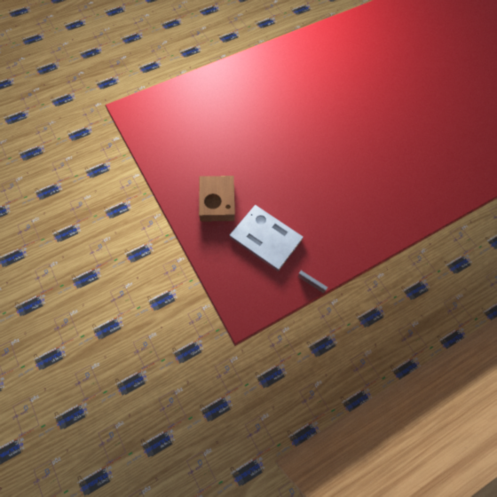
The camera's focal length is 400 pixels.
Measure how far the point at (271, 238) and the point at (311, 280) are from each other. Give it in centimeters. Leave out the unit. 13.4
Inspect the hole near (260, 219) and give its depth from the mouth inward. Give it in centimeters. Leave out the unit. 0.7
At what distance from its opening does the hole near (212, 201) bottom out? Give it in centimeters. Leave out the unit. 1.8
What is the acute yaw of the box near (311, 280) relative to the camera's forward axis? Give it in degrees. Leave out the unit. 60
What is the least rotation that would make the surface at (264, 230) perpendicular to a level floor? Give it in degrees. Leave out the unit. 90
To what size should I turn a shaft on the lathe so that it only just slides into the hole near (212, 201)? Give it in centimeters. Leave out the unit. 4.1
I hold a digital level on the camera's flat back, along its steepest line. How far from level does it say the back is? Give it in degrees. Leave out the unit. 23
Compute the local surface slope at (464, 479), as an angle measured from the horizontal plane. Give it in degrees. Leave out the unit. 90
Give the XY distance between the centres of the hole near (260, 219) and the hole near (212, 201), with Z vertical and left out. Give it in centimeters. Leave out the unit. 11.8
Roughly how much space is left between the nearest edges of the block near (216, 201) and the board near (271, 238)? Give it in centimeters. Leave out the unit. 1.8
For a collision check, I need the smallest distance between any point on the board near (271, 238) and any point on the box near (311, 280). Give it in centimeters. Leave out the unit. 4.2
